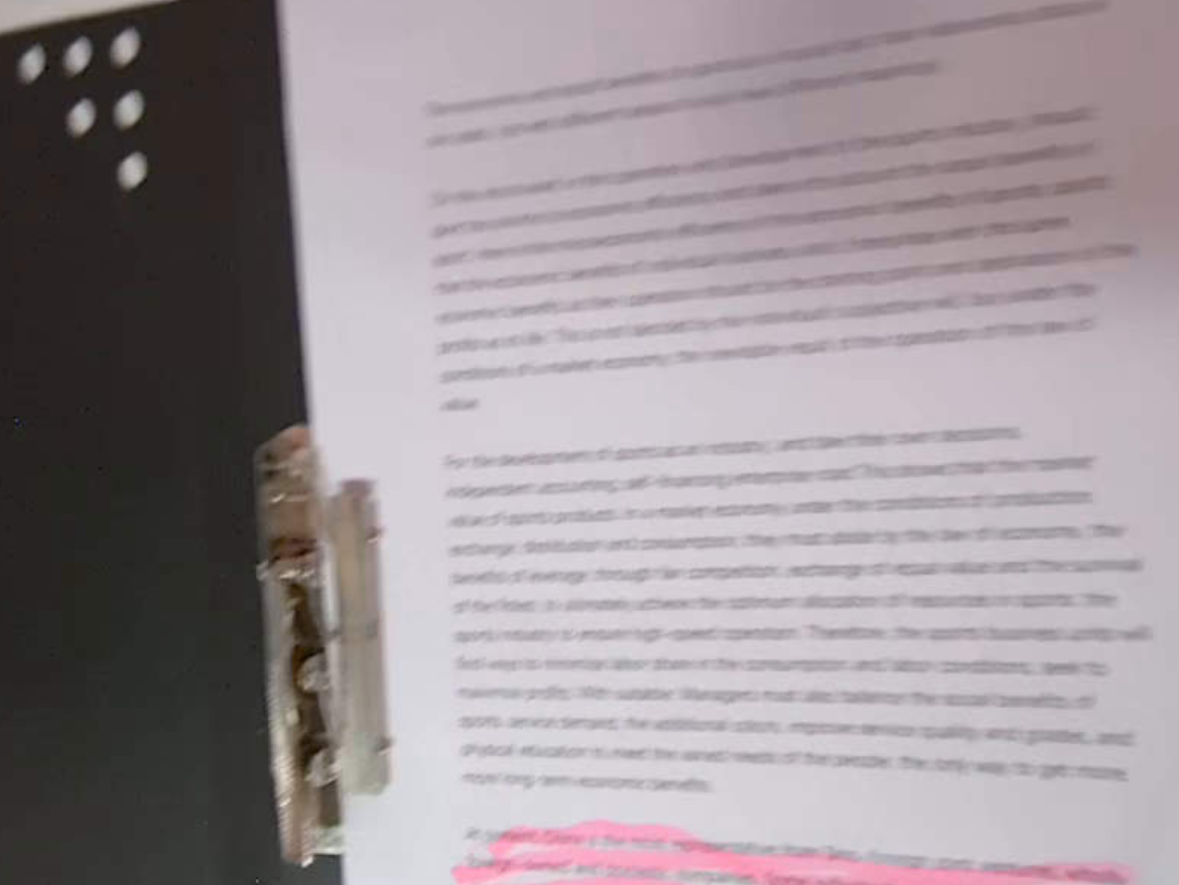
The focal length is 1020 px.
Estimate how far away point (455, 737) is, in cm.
24.9
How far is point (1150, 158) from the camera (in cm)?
20.1
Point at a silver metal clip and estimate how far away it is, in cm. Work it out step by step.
Position in the image: (317, 529)
Edges: (313, 442), (333, 853)
Span in pixels = √((333 - 313)² + (853 - 442)²) = 411 px
Actual span ≈ 9.8 cm
Depth = focal length × actual span / span in pixels = 1020 × 9.8 / 411 = 24.3 cm
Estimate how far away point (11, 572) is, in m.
0.286
